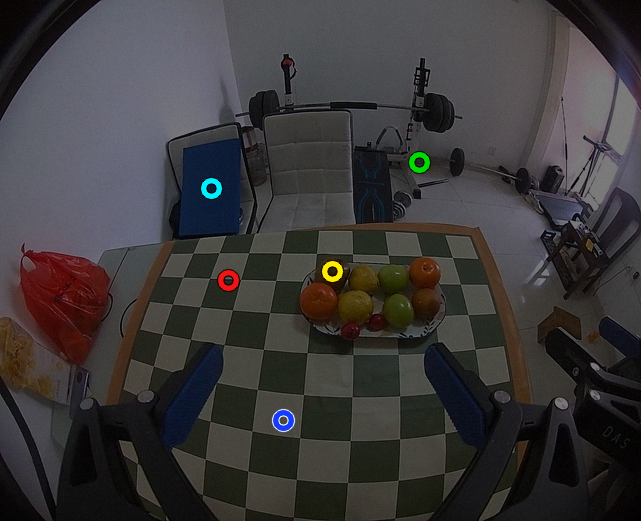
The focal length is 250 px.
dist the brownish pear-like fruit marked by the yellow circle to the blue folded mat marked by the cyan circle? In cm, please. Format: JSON {"estimate_cm": 84.4}
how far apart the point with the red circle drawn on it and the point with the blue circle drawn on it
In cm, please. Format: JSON {"estimate_cm": 32.3}
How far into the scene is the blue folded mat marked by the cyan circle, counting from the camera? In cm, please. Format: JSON {"estimate_cm": 98.4}
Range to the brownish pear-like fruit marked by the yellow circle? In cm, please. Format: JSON {"estimate_cm": 43.9}
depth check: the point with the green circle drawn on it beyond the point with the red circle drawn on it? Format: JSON {"estimate": true}
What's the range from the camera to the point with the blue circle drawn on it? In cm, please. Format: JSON {"estimate_cm": 35.0}
